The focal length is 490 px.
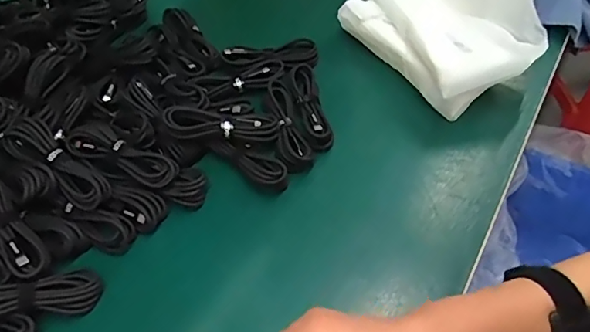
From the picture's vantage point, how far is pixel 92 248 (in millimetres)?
444

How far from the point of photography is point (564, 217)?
3.923ft

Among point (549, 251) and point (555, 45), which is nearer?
point (555, 45)

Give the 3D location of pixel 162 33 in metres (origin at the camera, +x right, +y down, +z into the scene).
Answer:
(-0.159, -0.159, 0.590)

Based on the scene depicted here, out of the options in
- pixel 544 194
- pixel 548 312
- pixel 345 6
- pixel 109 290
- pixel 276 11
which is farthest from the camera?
pixel 544 194

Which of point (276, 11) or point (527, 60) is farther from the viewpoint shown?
point (276, 11)

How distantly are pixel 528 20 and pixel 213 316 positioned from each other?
427 millimetres

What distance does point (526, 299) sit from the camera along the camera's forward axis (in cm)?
32.9

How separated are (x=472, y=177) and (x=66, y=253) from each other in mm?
380

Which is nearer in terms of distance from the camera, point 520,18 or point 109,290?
point 109,290

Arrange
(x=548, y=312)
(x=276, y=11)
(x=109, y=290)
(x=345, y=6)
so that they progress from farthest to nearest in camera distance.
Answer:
(x=276, y=11) → (x=345, y=6) → (x=109, y=290) → (x=548, y=312)

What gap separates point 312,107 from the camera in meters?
0.518

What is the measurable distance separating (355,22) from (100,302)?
40.3 cm

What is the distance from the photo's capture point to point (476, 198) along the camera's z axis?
1.511ft

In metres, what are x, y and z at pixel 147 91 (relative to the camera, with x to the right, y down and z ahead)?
(-0.153, -0.078, 0.512)

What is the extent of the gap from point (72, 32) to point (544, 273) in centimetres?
53.6

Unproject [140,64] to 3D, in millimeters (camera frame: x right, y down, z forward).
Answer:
(-171, -112, 544)

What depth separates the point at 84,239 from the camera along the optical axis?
432 mm

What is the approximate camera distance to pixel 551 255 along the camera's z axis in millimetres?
1285

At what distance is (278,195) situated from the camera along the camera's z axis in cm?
48.1

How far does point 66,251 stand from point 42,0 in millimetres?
363

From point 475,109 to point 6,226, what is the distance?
1.555 ft

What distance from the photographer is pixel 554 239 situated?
49.46 inches
